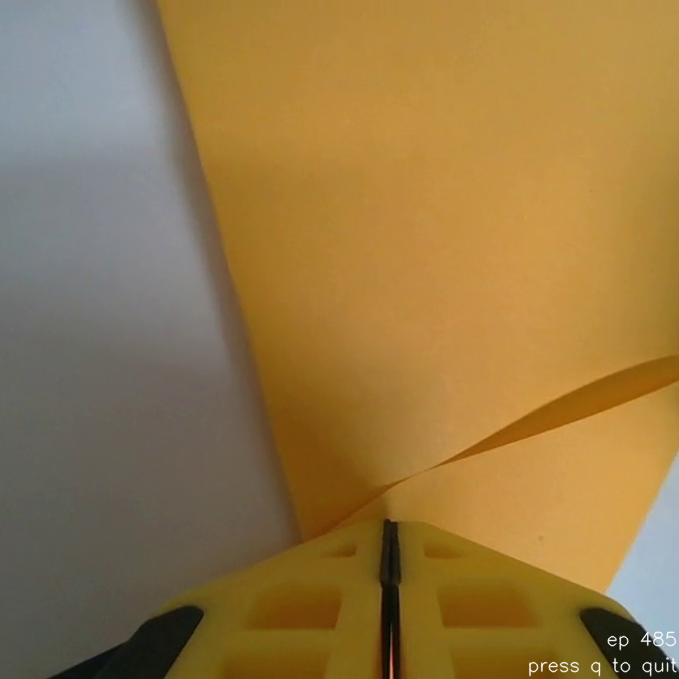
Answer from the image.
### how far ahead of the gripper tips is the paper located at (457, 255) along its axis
I'd say 2.8 centimeters.

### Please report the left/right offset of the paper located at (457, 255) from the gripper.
Maybe 1.2 centimeters to the right.

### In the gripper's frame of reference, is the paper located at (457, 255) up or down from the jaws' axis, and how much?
4.2 centimeters up in the wrist view.

